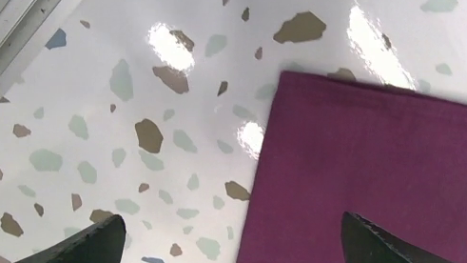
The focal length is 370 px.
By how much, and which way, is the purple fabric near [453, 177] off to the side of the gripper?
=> Right by 121mm.
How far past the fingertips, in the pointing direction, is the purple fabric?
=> Around 49mm.
